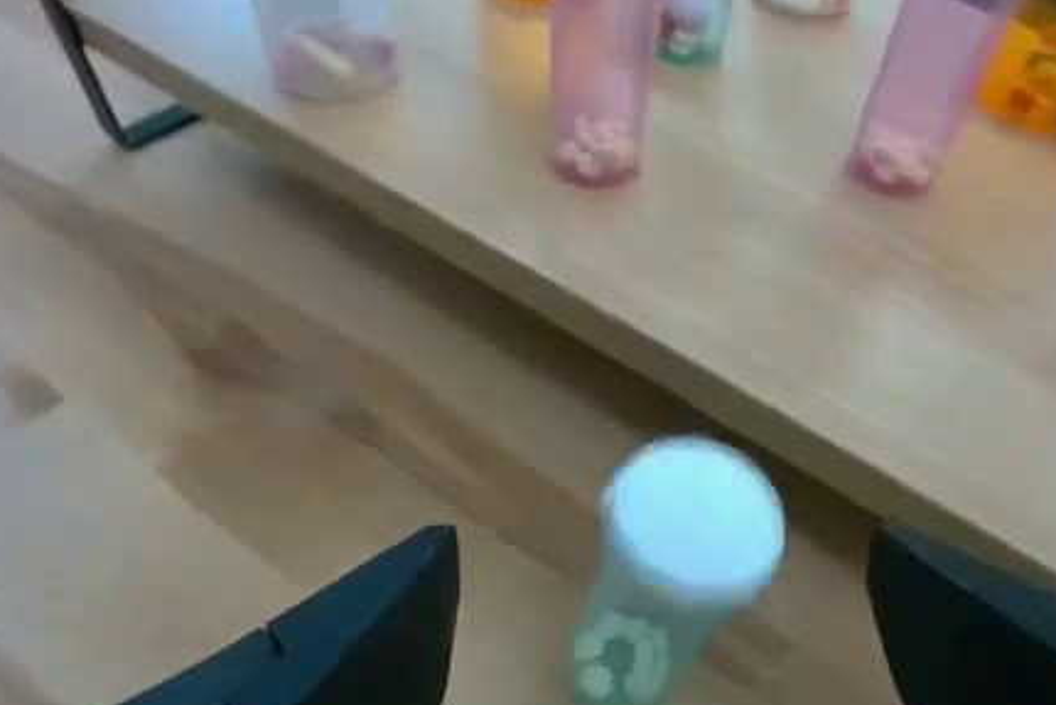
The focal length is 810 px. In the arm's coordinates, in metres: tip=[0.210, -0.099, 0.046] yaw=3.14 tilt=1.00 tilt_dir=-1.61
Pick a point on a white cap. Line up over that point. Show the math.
White cap: pixel (693, 509)
Spot straight below the gripper: (681, 596)
Error right in the picture ≈ 0.002 m
Error up in the picture ≈ 0.013 m
Picture right, in the arm's axes = (cos(yaw), sin(yaw)) = (cos(3.14), sin(3.14)) = (-1.000, 0.002)
Picture up, in the arm's axes = (-sin(yaw), cos(yaw)) = (-0.002, -1.000)
Move = error right · picture right + error up · picture up = 0.002 · (-1.000, 0.002) + 0.013 · (-0.002, -1.000) = (-0.002, -0.013) m
Target = tip + move = (0.210, -0.099) + (-0.002, -0.013) = (0.208, -0.112) m
Length of the move = √((-0.002)² + (-0.013)²) = 0.013 m
Lined up to begin with (within 0.02 m)? 0.013 < 0.02, so yes
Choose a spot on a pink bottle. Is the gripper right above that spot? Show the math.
Pink bottle: pixel (949, 67)
Spot straight below the gripper: (681, 596)
Error right in the picture ≈ 0.063 m
Error up in the picture ≈ 0.118 m
Picture right, in the arm's axes = (cos(yaw), sin(yaw)) = (cos(3.14), sin(3.14)) = (-1.000, 0.002)
Picture up, in the arm's axes = (-sin(yaw), cos(yaw)) = (-0.002, -1.000)
Move = error right · picture right + error up · picture up = 0.063 · (-1.000, 0.002) + 0.118 · (-0.002, -1.000) = (-0.063, -0.118) m
Target = tip + move = (0.210, -0.099) + (-0.063, -0.118) = (0.147, -0.217) m
Length of the move = √((-0.063)² + (-0.118)²) = 0.134 m
Lined up (within 0.02 m)? 0.134 ≥ 0.02, so no
